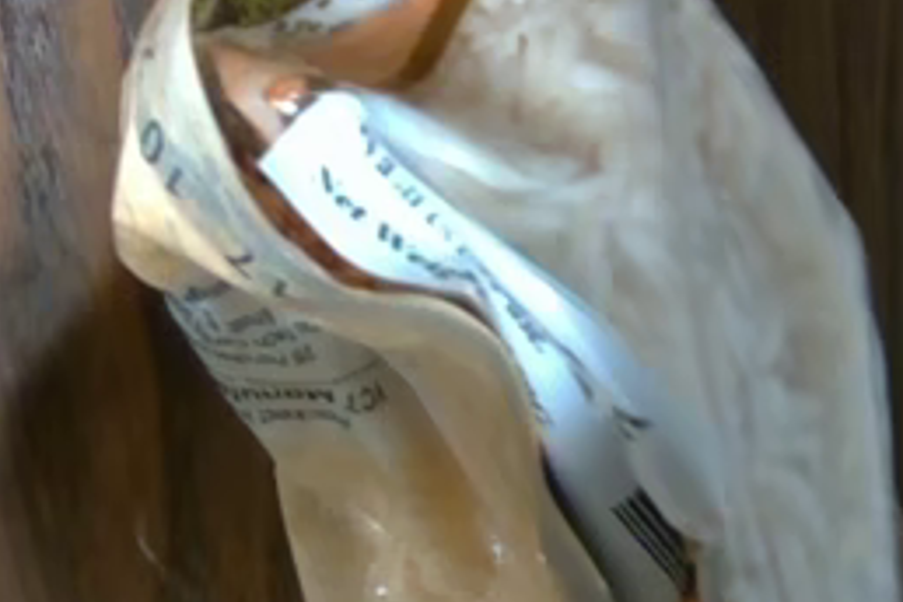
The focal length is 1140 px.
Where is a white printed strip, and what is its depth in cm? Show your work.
Location: (365, 201)
Edge pixels: (320, 98), (685, 572)
Size in pixels = √((685 − 320)² + (572 − 98)²) = 598 px
Physical size ≈ 4.0 cm
Distance from the camera = focal length × physical size ÷ size in pixels = 1140 × 4.0 ÷ 598 = 7.6 cm
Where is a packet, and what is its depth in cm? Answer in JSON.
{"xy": [481, 222], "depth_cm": 6.9}
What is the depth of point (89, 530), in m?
0.137
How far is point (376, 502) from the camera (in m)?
0.133
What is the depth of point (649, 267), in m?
0.070
